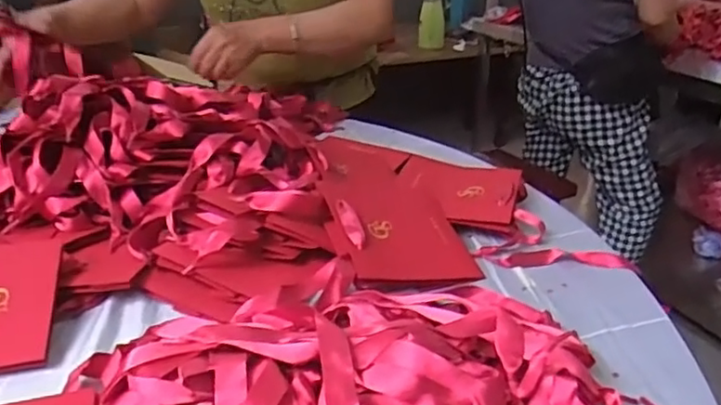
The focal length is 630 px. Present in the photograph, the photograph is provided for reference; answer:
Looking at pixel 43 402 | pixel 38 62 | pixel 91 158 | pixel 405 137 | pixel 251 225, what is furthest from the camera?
pixel 405 137

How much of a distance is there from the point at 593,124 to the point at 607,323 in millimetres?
1171

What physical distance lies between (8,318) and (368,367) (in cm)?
31.0

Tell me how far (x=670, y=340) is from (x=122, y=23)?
3.245ft

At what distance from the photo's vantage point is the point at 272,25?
39.60 inches

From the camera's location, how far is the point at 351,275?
0.549m

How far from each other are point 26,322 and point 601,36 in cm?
140.0

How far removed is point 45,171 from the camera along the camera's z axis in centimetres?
65.7

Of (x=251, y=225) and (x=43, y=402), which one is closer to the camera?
(x=43, y=402)

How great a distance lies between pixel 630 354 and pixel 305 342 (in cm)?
26.3

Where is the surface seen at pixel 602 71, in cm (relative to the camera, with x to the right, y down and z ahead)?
(60.0, -32.6, 156.0)

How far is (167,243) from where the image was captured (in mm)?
602

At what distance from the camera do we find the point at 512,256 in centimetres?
63.6

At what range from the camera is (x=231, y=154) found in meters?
0.697

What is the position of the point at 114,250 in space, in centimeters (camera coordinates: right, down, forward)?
(-24.3, 4.7, 62.2)

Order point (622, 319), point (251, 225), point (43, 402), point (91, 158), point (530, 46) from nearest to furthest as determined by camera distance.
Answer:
point (43, 402)
point (622, 319)
point (251, 225)
point (91, 158)
point (530, 46)

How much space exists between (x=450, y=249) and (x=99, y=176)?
1.240 ft

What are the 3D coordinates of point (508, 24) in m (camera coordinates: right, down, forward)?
(0.557, -0.669, 2.364)

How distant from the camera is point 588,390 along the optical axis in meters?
0.429

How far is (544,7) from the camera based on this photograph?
1.586 metres

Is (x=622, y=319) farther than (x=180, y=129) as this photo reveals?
No

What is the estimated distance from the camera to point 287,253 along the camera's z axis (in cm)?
59.5

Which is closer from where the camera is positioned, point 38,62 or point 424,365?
point 424,365
